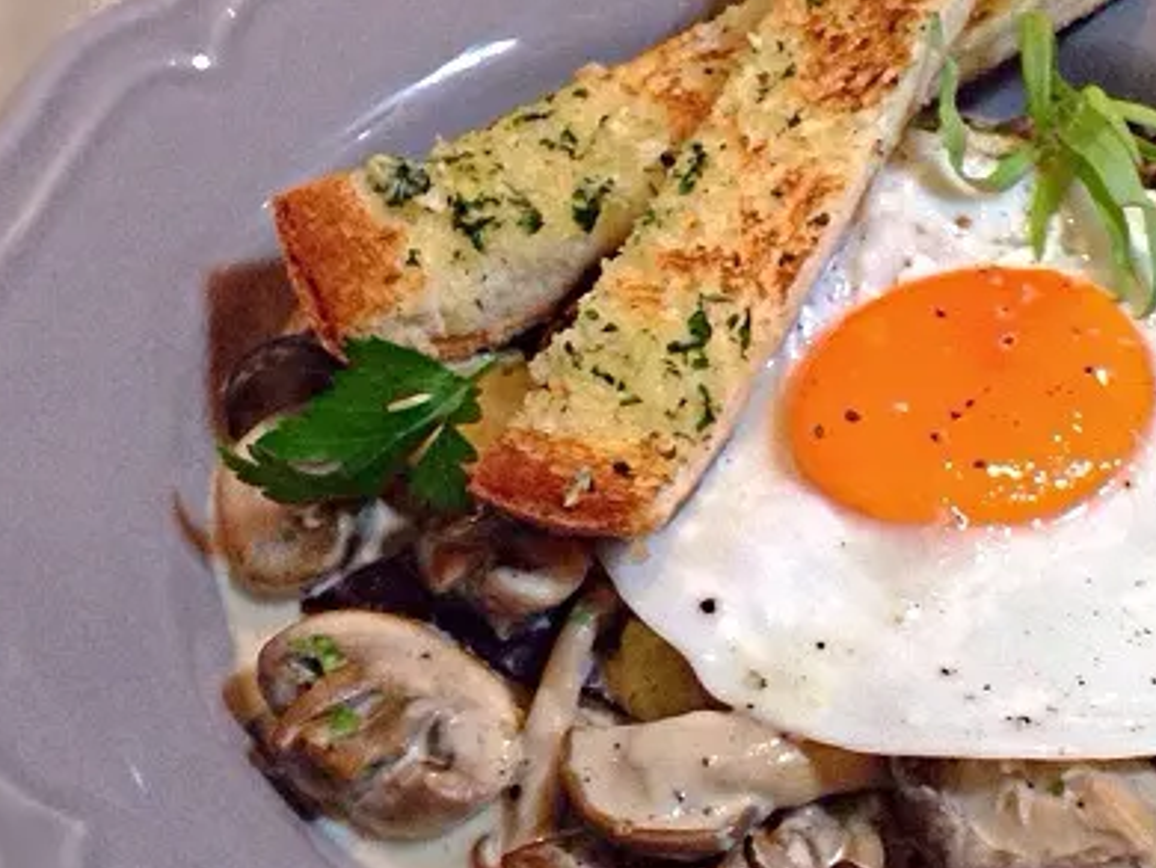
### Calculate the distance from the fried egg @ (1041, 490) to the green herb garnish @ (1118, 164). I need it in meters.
0.04 m

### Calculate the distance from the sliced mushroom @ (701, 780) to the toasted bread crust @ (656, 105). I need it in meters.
0.10 m

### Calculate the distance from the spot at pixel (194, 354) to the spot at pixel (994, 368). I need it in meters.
0.10 m

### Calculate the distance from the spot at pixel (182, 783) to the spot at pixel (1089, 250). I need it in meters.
0.13 m

